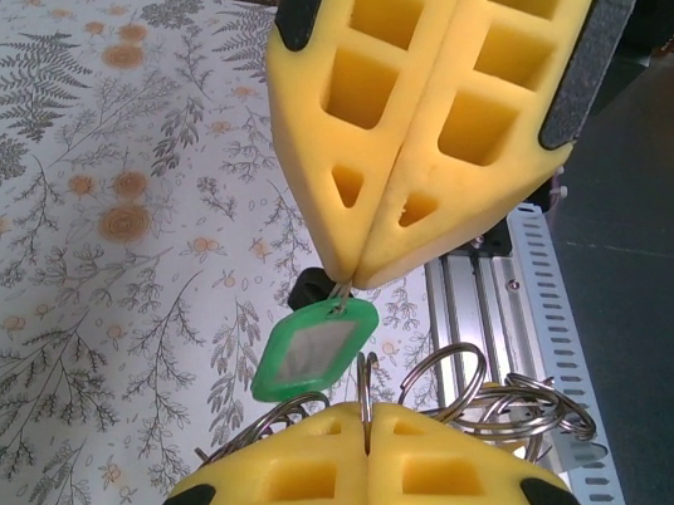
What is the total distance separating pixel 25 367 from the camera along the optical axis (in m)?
0.338

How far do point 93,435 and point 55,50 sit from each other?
0.399m

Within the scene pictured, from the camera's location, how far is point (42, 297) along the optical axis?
0.366 m

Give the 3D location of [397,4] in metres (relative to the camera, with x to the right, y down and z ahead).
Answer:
(0.009, -0.038, 0.075)

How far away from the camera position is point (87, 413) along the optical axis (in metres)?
0.328

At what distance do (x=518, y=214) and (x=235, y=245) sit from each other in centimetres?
27.5

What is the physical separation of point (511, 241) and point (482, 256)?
34 millimetres

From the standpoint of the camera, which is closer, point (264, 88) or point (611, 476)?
point (611, 476)

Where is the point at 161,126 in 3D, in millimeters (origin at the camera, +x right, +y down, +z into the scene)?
(-168, -121, 474)

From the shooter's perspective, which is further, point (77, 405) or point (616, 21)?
point (77, 405)

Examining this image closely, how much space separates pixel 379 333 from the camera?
38.8 centimetres

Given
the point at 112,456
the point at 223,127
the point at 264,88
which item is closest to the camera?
the point at 112,456

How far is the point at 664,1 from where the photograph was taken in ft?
0.334

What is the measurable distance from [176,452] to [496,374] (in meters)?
0.240

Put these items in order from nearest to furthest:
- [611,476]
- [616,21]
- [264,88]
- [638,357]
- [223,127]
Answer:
[616,21], [611,476], [638,357], [223,127], [264,88]

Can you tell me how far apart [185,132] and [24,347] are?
9.18 inches

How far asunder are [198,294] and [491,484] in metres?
0.346

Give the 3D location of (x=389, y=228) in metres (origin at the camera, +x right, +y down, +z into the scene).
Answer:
(0.008, -0.004, 0.075)

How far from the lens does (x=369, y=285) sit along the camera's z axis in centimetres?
8.3

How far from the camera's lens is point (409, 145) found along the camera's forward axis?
0.074 m

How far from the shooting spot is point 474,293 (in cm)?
42.2

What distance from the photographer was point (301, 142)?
0.075 meters

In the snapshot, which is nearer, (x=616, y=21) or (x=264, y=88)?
(x=616, y=21)
